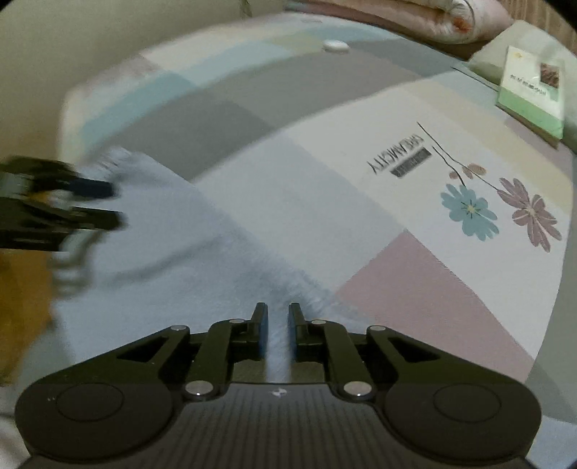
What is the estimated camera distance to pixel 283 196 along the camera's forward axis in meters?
0.237

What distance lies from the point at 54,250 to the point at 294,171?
0.750 feet

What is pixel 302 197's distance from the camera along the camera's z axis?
0.236 meters

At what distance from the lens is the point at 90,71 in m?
0.922

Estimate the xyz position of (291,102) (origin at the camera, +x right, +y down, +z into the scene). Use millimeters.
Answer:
(15, -200, 330)

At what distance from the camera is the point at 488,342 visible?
0.153 meters

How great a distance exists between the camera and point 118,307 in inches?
6.80

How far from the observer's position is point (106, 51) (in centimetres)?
90.2

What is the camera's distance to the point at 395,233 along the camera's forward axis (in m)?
0.211

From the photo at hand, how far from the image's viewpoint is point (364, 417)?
0.153 feet

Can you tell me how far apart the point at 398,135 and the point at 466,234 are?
14.8 centimetres

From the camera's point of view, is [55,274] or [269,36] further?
[269,36]

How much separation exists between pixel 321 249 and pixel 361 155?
126 mm

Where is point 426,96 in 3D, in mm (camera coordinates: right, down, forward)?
(241, -250, 344)

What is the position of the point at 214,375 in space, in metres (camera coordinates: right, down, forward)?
(-0.017, 0.033, 0.063)

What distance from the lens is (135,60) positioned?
631 mm

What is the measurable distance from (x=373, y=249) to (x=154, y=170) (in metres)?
0.238

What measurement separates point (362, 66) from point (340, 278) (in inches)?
17.18

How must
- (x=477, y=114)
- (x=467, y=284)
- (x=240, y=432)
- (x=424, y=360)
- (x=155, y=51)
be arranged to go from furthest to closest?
(x=155, y=51), (x=477, y=114), (x=467, y=284), (x=424, y=360), (x=240, y=432)

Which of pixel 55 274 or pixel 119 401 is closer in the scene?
pixel 119 401

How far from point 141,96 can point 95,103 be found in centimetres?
17.4

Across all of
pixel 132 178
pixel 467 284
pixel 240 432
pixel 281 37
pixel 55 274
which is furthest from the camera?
pixel 281 37

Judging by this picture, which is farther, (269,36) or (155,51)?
(155,51)
